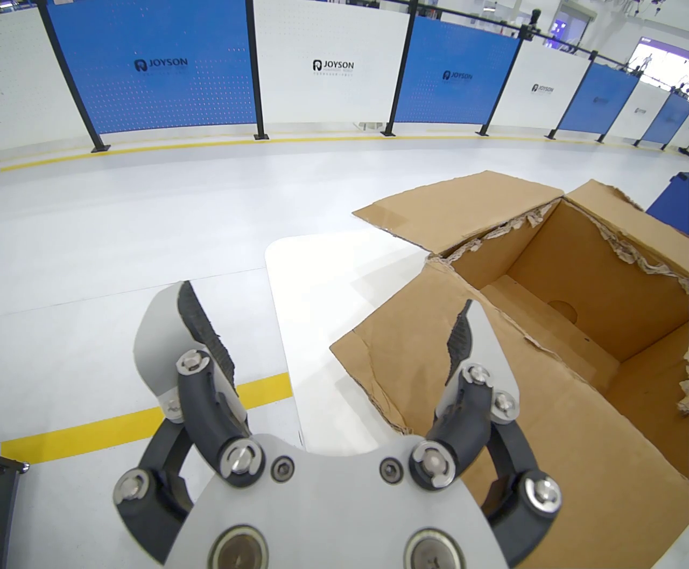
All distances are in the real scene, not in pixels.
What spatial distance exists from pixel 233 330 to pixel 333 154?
6.419ft

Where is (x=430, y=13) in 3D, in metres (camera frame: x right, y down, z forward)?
(0.888, -2.572, 2.196)

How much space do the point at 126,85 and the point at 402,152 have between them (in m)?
2.393

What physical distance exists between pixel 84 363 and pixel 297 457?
129.7 centimetres

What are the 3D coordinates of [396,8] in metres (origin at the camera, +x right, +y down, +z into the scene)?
(0.551, -2.496, 2.098)

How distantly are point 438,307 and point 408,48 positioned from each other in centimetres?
317.7

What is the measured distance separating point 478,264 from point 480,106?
3.815 metres

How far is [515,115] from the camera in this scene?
3262mm

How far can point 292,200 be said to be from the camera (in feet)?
5.839

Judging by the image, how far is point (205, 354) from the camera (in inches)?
3.21

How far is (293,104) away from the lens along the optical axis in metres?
2.333

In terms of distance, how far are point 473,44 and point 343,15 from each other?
1.483 meters

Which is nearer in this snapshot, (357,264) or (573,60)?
(357,264)

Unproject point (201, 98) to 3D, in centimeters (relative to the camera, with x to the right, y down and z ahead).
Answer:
(-110.8, -160.2, 205.5)

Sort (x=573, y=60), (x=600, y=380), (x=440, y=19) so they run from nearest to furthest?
(x=600, y=380) → (x=440, y=19) → (x=573, y=60)

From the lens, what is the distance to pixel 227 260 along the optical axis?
4.411 ft

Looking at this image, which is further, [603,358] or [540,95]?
[540,95]

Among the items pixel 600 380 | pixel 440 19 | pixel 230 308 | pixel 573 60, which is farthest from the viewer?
pixel 573 60

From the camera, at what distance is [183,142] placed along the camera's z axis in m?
2.215

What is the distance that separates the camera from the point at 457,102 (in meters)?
2.860

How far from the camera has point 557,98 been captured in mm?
3231

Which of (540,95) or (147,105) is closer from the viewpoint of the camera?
(147,105)

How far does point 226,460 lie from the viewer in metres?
0.057
